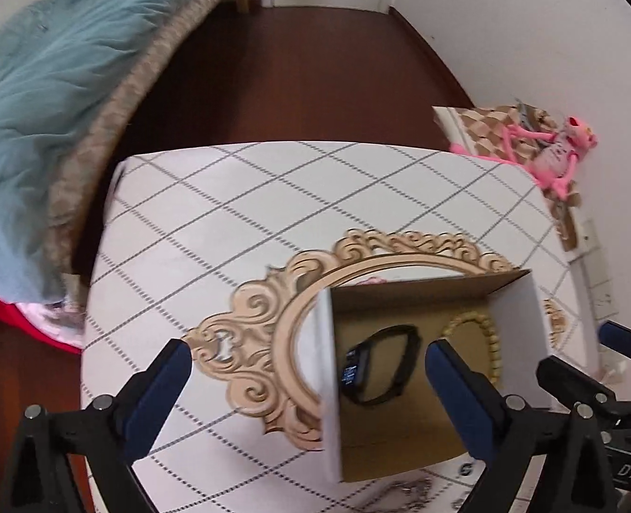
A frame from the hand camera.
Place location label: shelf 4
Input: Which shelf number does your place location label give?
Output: Shelf 4
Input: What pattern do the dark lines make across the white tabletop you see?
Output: A diamond lattice
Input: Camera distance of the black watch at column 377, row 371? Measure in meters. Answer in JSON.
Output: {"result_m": 0.218}
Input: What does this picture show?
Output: An open cardboard box holding a black watch and a beaded bracelet sits on a patterned white table in a room, with gripper jaws at the edge of the view.
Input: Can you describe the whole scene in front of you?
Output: A white table with a decorative cover stands in a room with a dark reddish-brown floor, and an open box on it holds a black watch and a beaded bracelet. A bed with blue bedding is on the left, and a pink toy figure lies near the white wall on the right. Black gripper parts with dark blue pads reach in from the bottom and right.
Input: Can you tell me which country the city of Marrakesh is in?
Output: Morocco
